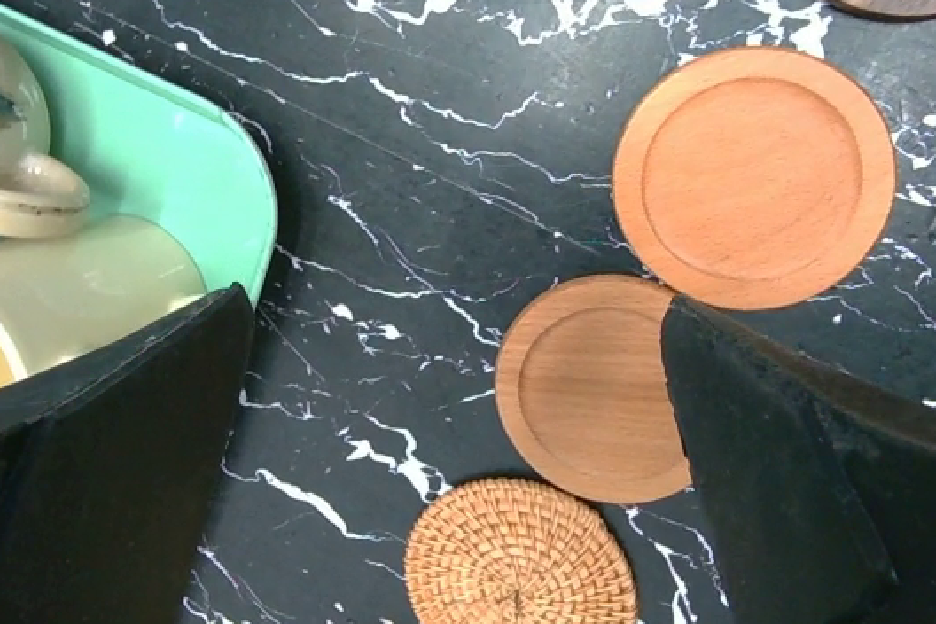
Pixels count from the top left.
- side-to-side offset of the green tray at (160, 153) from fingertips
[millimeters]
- left by 126 millimeters
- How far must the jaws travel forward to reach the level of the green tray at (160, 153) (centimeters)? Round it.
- 13 centimeters
